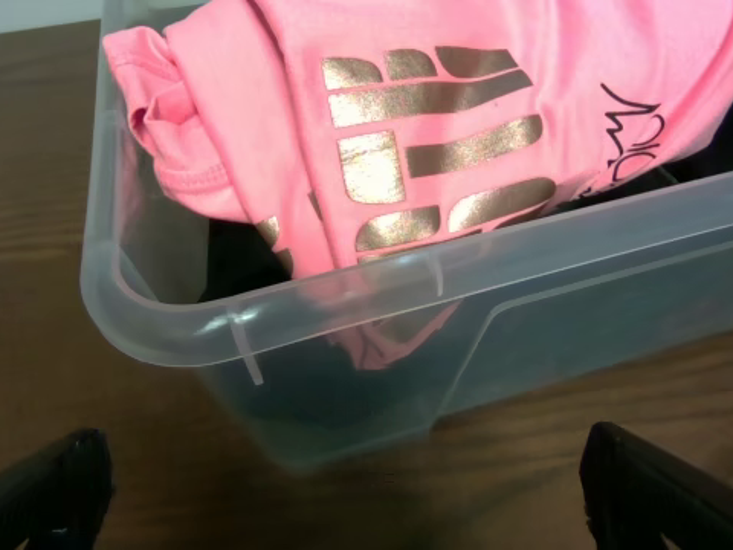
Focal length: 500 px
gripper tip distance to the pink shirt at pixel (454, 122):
3.7 in
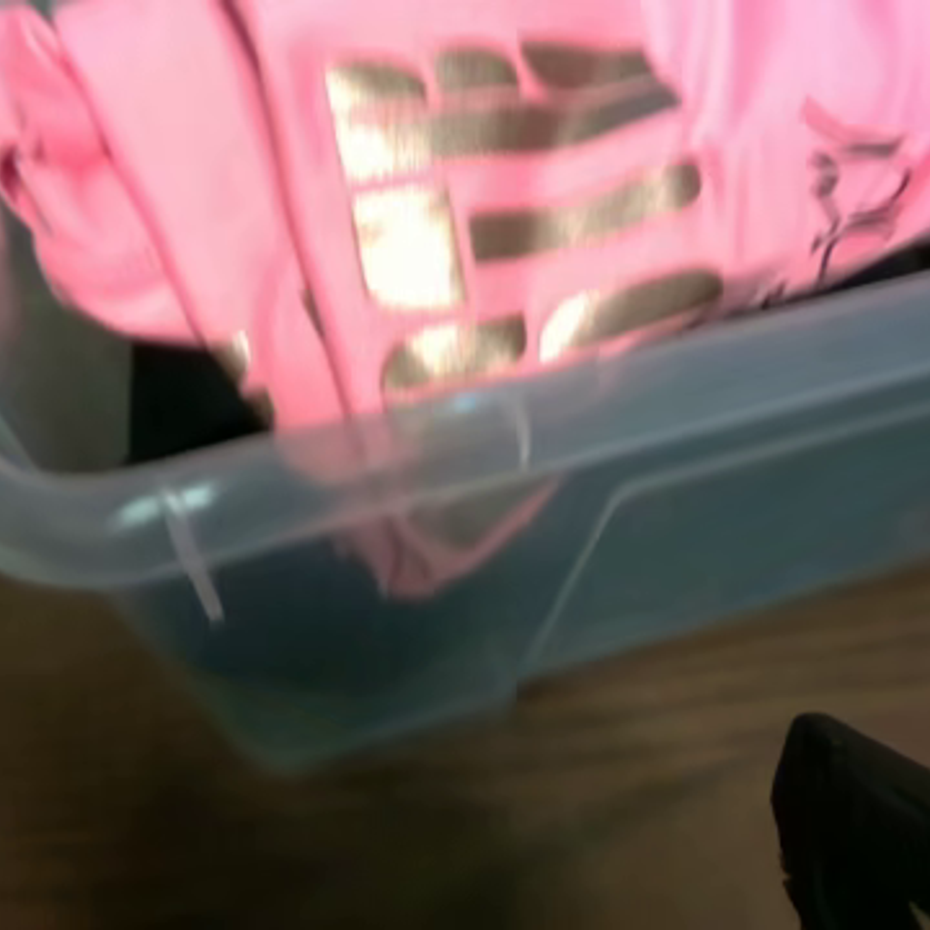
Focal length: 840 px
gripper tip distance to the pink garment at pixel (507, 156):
3.8 in
